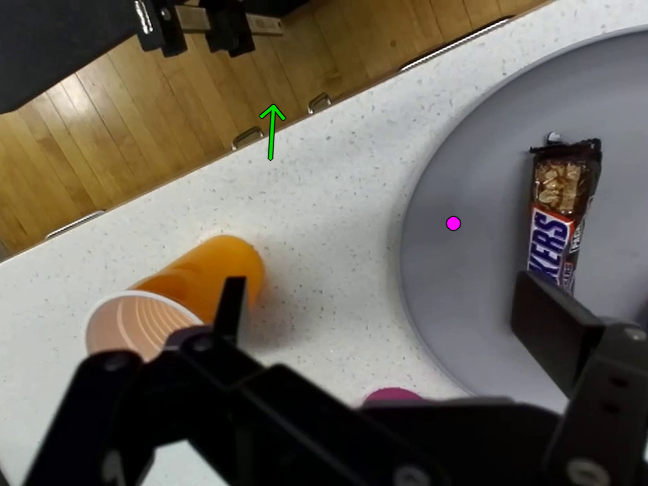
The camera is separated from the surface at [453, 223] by 323 mm.
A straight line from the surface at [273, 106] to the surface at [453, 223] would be 965 mm long.
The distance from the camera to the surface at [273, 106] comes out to 1208 mm.
